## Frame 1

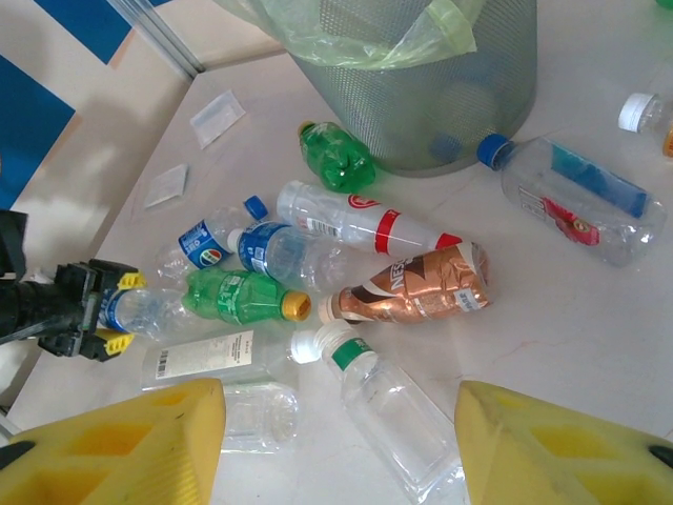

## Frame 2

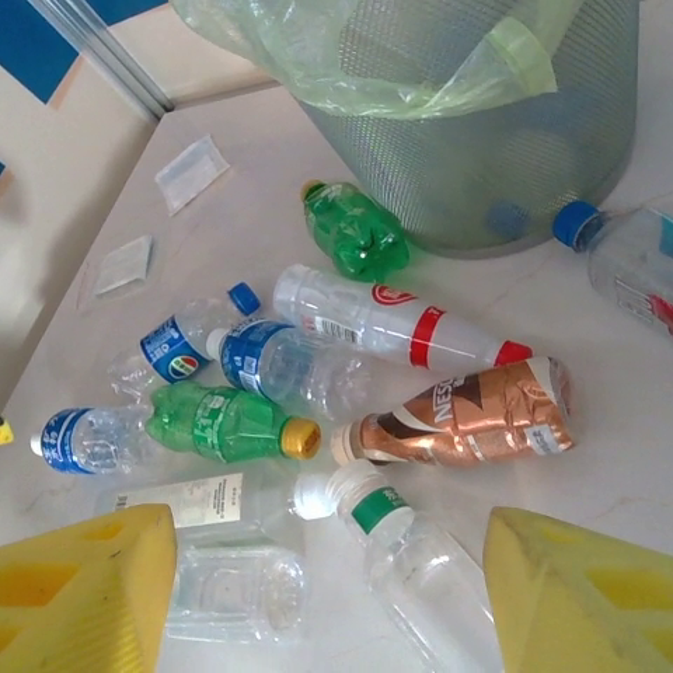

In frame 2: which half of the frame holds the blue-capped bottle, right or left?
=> left
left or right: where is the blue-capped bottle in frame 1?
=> right
